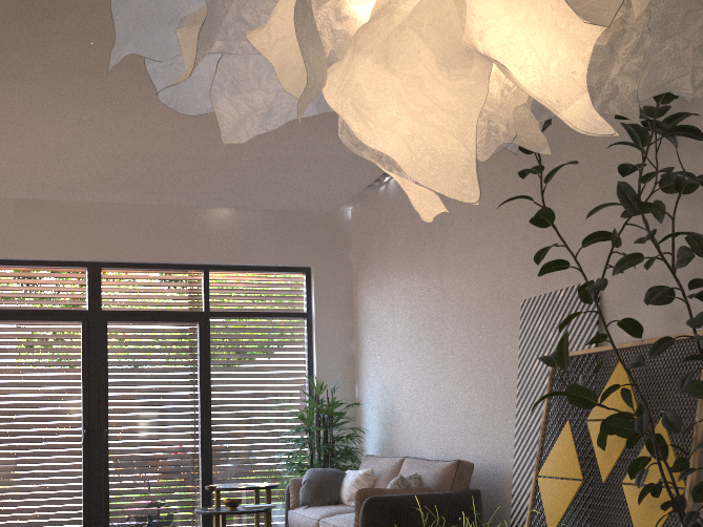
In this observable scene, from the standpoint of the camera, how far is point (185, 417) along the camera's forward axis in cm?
947

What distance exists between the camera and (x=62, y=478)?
354 inches

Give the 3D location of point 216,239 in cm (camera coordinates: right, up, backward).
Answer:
(-140, 24, -974)

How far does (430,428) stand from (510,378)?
60.1 inches

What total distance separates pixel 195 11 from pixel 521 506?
207 inches

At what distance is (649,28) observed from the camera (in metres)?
1.44

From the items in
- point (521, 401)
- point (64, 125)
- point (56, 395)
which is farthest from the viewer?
point (56, 395)

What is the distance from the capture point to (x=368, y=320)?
960 centimetres

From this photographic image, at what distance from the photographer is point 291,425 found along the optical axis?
9.81 meters

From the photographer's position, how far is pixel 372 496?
6457mm

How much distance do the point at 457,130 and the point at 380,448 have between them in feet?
26.8

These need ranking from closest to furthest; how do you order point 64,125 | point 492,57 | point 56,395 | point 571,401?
point 492,57 < point 571,401 < point 64,125 < point 56,395

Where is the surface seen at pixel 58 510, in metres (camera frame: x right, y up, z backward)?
(-2.90, -2.44, -8.92)

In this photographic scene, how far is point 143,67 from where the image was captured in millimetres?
5882

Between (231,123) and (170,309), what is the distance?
826cm

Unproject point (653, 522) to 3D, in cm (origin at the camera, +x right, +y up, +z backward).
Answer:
(150, -129, -457)

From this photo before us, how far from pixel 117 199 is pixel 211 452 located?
8.92 feet

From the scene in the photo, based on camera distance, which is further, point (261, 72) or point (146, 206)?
point (146, 206)

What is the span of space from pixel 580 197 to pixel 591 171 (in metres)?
0.18

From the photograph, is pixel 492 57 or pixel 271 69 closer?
pixel 492 57

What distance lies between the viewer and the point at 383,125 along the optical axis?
1.24 m

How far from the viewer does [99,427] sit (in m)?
9.12

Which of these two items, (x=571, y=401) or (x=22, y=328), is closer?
(x=571, y=401)
